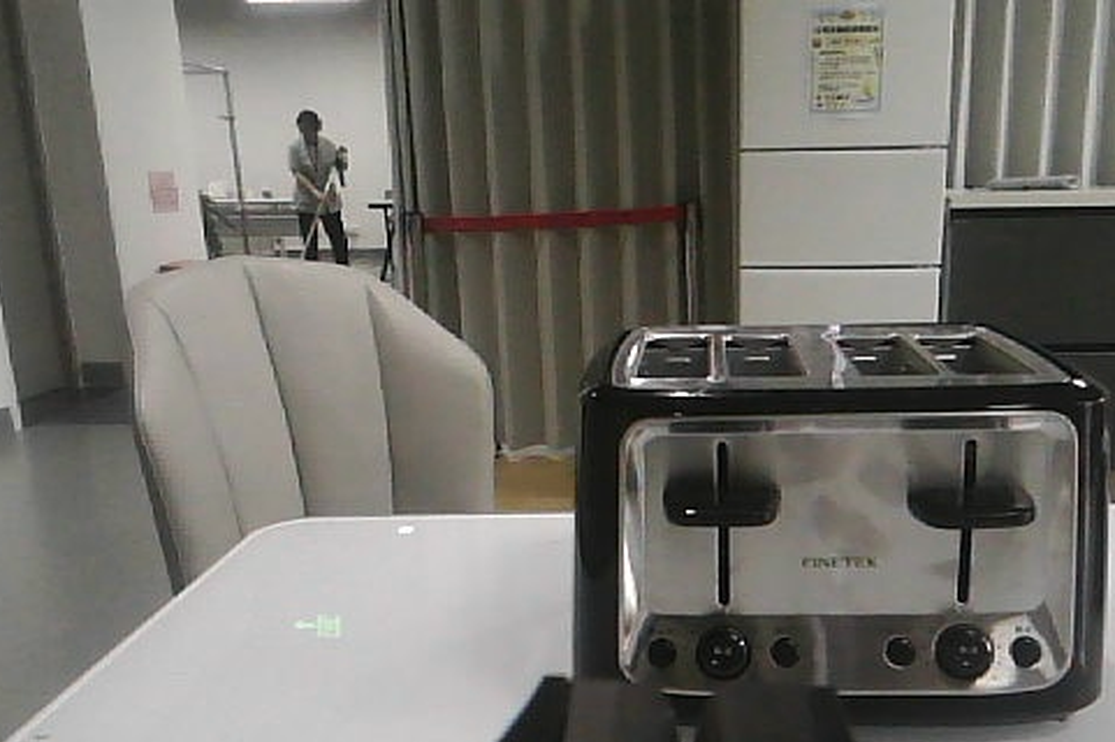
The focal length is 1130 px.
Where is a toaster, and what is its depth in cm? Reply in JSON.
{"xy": [851, 508], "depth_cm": 53.7}
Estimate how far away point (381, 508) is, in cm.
164.3
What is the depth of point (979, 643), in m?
0.55
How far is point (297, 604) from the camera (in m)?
0.76
